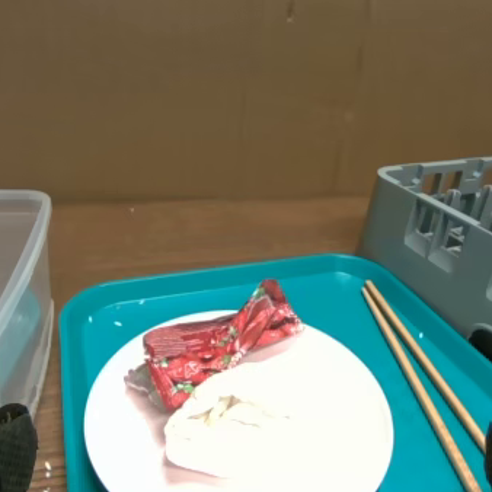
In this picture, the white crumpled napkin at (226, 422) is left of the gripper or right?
Should be left.
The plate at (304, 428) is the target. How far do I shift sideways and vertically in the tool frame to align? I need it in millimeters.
The in-plane displacement from the gripper axis to the plate at (304, 428) amounts to 27 mm to the right and 155 mm down.
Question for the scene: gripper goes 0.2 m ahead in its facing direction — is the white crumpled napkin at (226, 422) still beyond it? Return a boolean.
false
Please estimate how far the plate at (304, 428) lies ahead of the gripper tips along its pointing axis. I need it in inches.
Still 6.1 in.
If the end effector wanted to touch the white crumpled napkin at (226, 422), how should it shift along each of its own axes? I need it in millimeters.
It's 20 mm to the left, 126 mm down and 130 mm forward.
